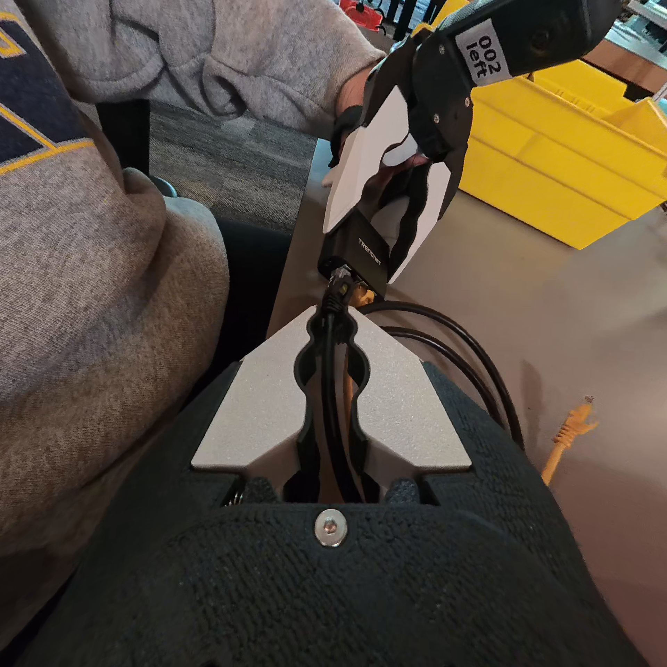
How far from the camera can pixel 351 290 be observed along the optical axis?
0.161 meters

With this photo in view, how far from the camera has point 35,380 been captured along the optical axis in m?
0.130

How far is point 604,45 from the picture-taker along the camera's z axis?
0.504 meters

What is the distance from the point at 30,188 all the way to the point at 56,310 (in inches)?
2.09

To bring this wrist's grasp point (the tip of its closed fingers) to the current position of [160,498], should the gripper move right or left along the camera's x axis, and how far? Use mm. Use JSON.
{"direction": "left", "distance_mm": 36}

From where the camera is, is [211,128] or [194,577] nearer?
[194,577]

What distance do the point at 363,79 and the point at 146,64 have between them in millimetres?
174

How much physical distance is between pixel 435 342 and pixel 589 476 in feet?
0.449

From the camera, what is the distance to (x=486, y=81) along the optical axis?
20.0cm

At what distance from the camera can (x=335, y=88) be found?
0.785 feet

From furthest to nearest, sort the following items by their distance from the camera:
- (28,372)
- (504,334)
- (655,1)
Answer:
(655,1) > (504,334) > (28,372)

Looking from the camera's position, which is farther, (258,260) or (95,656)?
(258,260)

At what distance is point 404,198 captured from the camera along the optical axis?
0.244 metres

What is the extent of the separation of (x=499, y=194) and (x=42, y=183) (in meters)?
0.378

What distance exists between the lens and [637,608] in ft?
0.514

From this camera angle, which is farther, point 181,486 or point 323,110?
point 323,110

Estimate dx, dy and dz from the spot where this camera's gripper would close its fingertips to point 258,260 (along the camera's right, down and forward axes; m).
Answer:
(-0.075, -0.060, 0.125)

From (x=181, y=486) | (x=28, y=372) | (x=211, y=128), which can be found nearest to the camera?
(x=181, y=486)

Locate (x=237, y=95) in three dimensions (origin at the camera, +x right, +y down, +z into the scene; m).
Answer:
(-0.089, -0.221, 0.260)

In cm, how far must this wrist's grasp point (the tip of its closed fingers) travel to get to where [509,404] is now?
13.9

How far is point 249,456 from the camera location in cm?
6.6

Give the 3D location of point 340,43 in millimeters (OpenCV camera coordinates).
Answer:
(6, -234, 226)

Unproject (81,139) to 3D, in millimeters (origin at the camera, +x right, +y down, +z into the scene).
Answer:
(-123, -95, 137)

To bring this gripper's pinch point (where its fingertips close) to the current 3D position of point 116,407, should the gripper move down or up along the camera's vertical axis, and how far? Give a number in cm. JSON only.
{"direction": "down", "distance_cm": 5.1}

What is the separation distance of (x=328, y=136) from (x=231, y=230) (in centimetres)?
13.7

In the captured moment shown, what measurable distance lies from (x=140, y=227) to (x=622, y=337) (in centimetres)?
41.8

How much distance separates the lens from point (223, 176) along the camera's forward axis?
3.875 ft
